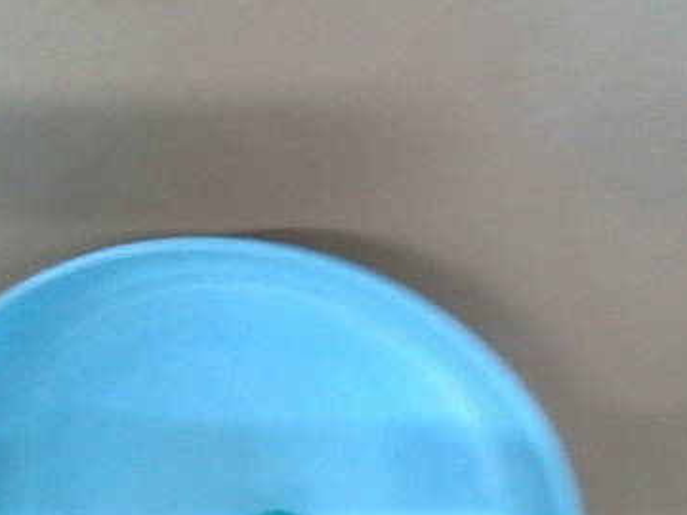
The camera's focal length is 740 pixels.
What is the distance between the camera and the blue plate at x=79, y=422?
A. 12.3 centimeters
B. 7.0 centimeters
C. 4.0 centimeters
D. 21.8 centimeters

D

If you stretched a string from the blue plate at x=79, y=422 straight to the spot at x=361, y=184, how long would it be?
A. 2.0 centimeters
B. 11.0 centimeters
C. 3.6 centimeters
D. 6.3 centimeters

B

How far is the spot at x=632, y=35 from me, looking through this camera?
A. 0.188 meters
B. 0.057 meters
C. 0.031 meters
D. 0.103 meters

A

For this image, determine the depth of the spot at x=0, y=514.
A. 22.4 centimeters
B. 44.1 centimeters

A

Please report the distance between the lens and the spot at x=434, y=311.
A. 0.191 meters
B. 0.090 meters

A

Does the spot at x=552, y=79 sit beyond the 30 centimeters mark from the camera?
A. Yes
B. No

B

